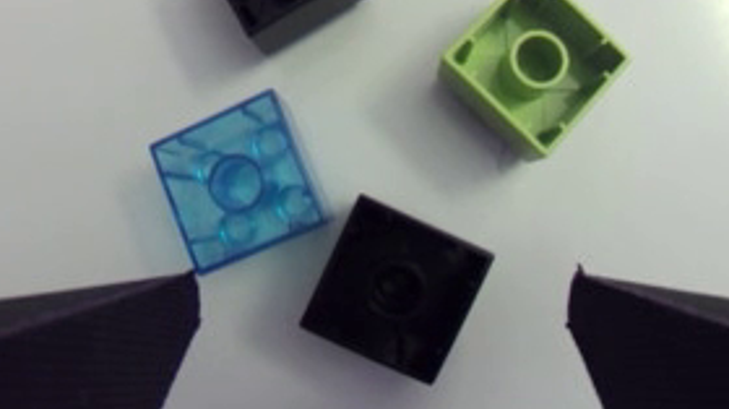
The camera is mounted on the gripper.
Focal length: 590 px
Before I do anything, I need to know how wide the small light-blue plastic square brick at (235,175) is.
Answer: 3.0 centimeters
How wide is the small black square brick at (402,274), so I know how far to open the claw?
Answer: 3.1 centimeters
